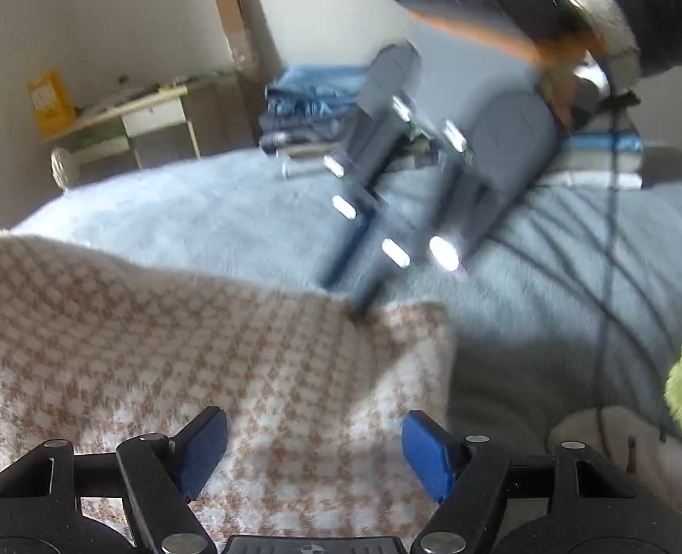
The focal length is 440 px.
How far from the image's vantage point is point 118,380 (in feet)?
0.64

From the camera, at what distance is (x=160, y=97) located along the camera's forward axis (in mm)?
1408

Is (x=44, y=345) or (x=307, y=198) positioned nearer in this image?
(x=44, y=345)

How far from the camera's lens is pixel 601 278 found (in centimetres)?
36.1

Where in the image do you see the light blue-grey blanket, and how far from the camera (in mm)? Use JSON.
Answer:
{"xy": [207, 205], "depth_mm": 666}

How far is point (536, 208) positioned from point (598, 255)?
113 millimetres

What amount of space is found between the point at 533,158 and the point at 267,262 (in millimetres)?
330

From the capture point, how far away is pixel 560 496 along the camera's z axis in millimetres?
70

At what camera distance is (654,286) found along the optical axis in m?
0.34

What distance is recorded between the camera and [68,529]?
56 mm

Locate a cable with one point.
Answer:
(610, 257)

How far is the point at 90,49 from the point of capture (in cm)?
171.0

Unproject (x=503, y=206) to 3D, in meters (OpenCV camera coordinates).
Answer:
(0.074, -0.033, 0.189)

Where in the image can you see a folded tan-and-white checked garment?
(173,364)

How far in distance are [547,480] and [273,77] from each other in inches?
74.56

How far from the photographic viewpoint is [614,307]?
32.8 cm

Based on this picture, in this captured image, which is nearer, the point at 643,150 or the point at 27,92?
the point at 643,150

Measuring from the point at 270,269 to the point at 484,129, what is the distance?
0.29 m

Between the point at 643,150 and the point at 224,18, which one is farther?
the point at 224,18

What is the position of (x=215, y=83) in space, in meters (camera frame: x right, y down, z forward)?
(-0.489, -0.787, 1.579)
